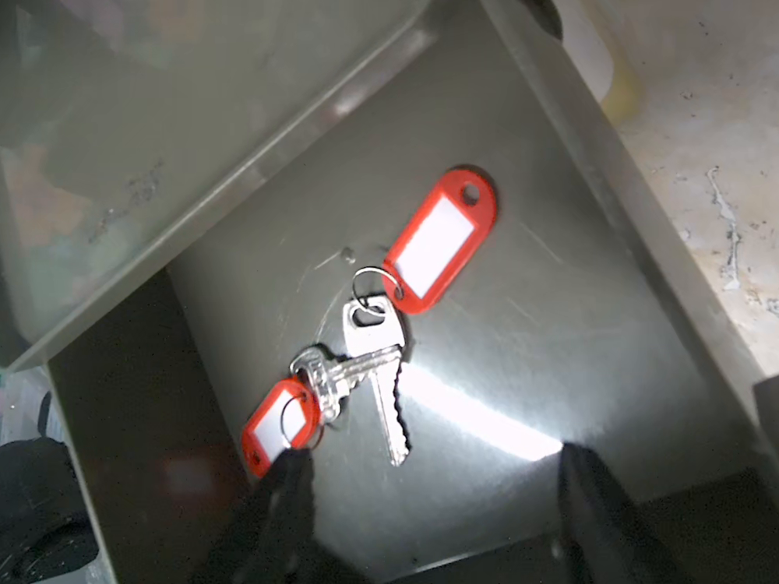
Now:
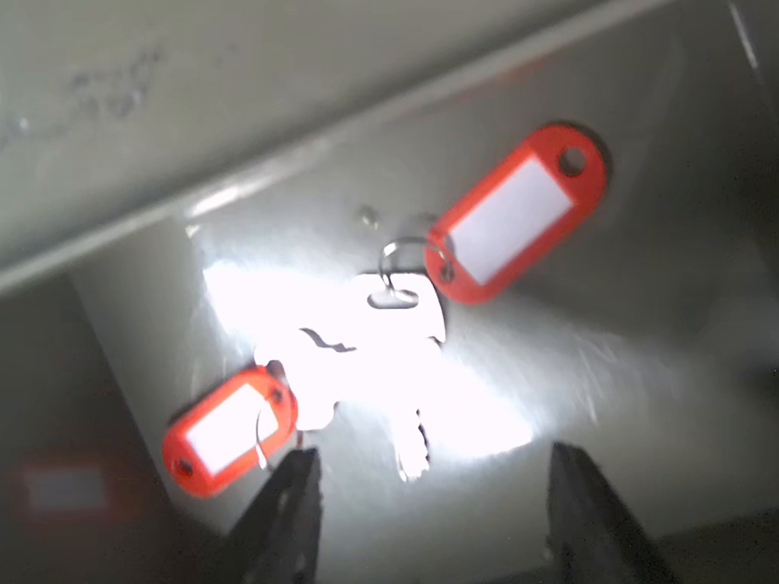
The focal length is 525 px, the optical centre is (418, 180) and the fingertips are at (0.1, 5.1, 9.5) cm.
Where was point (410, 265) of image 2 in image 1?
[378, 289]
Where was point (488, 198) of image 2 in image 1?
[418, 230]
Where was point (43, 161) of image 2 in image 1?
[119, 226]
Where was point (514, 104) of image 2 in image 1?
[426, 155]
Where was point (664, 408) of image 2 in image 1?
[575, 395]
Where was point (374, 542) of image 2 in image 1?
[382, 522]
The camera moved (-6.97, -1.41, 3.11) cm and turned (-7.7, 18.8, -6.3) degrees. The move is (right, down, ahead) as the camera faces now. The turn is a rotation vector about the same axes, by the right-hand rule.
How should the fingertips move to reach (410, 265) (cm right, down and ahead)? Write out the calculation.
Same point in image 1: (378, 289)
Lens distortion: small
Corrected for the turn = (378, 289) rotated by (7.7, -18.8, 6.3) degrees = (187, 207)
Shift in x = 187 - 410 = -223 px
Pixels from centre = 187 - 418 = -231 px
Depth = (focal length * move right - pixels from centre * move ahead) / shift = (525 * (-6.97) - (-231) * 3.11) / (-223) = (-3659.25 - (-718.41)) / (-223) = -2940.84 / (-223) = 13.2 cm
Right of the camera = (x - centre x) * depth / focal length = (410 - 418) * 13.2 / 525 = -0.2 cm
Down from the camera = (y - centre y) * depth / focal length = (265 - 180) * 13.2 / 525 = 2.1 cm
From the fingertips = (right, down, depth) - fingertips = (-0.2, 2.1, 13.2) - (0.1, 5.1, 9.5) = (-0.3, -3.0, 3.7) cm
Would the fingertips close on that exact spot? no
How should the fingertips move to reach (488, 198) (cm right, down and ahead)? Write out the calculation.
Same point in image 1: (418, 230)
Lens distortion: small
Corrected for the turn = (418, 230) rotated by (7.7, -18.8, 6.3) degrees = (238, 149)
Shift in x = 238 - 488 = -250 px
Pixels from centre = 238 - 418 = -180 px
Depth = (focal length * move right - pixels from centre * move ahead) / shift = (525 * (-6.97) - (-180) * 3.11) / (-250) = (-3659.25 - (-559.8)) / (-250) = -3099.45 / (-250) = 12.4 cm
Right of the camera = (x - centre x) * depth / focal length = (488 - 418) * 12.4 / 525 = 1.7 cm
Down from the camera = (y - centre y) * depth / focal length = (198 - 180) * 12.4 / 525 = 0.4 cm
From the fingertips = (right, down, depth) - fingertips = (1.7, 0.4, 12.4) - (0.1, 5.1, 9.5) = (1.6, -4.7, 2.9) cm
Would the fingertips close on that exact spot? no
